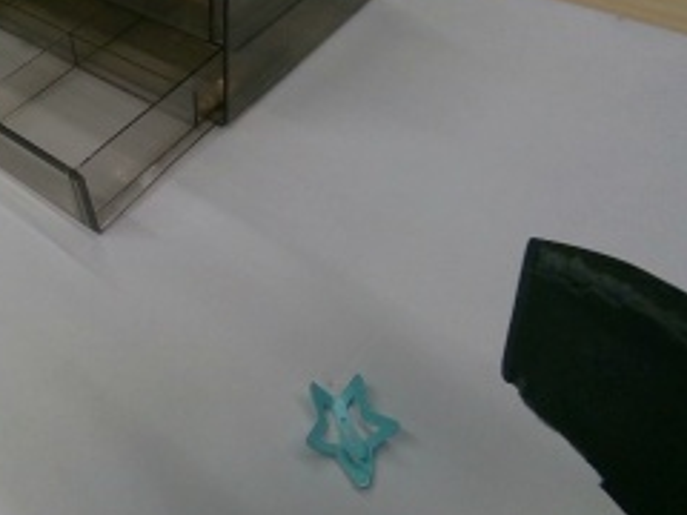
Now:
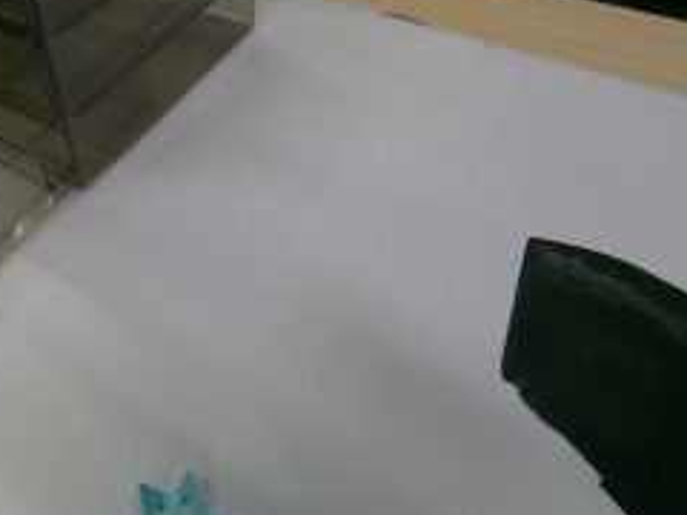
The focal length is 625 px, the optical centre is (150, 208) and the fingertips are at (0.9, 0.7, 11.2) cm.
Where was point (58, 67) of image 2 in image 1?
[231, 0]
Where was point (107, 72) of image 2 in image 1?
[264, 13]
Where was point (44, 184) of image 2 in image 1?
[190, 120]
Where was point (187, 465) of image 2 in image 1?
[352, 371]
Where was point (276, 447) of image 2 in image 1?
[434, 363]
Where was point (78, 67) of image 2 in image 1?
[243, 4]
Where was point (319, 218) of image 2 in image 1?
[455, 168]
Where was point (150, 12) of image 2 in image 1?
out of view
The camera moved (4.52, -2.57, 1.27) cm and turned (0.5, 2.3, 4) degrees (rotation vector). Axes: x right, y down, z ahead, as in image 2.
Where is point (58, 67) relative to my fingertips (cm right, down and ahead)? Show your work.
In image 1: (231, 0)
Lens distortion: small
Corrected for the turn = (231, 0) rotated by (-0.5, -2.3, -4) degrees = (191, 3)
Shift in x = 191 - 58 = 133 px
Pixels from centre = 191 - 150 = 41 px
Depth = (focal length * move right - pixels from centre * move ahead) / shift = (625 * 4.52 - 41 * 1.27) / 133 = (2825 - 52.07) / 133 = 2772.93 / 133 = 20.8 cm
Right of the camera = (x - centre x) * depth / focal length = (58 - 150) * 20.8 / 625 = -3.1 cm
Down from the camera = (y - centre y) * depth / focal length = (67 - 208) * 20.8 / 625 = -4.7 cm
Offset = (right, down, depth) - fingertips = (-3.1, -4.7, 20.8) - (0.9, 0.7, 11.2) = (-4.0, -5.4, 9.6) cm
Would closing now pinch that exact spot? no
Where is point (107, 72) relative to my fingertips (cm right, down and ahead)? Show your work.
In image 1: (264, 13)
Lens distortion: small
Corrected for the turn = (264, 13) rotated by (-0.5, -2.3, -4) degrees = (224, 14)
Shift in x = 224 - 107 = 117 px
Pixels from centre = 224 - 150 = 74 px
Depth = (focal length * move right - pixels from centre * move ahead) / shift = (625 * 4.52 - 74 * 1.27) / 117 = (2825 - 93.98) / 117 = 2731.02 / 117 = 23.3 cm
Right of the camera = (x - centre x) * depth / focal length = (107 - 150) * 23.3 / 625 = -1.6 cm
Down from the camera = (y - centre y) * depth / focal length = (72 - 208) * 23.3 / 625 = -5.1 cm
Offset = (right, down, depth) - fingertips = (-1.6, -5.1, 23.3) - (0.9, 0.7, 11.2) = (-2.5, -5.8, 12.1) cm
Would closing now pinch that exact spot? no
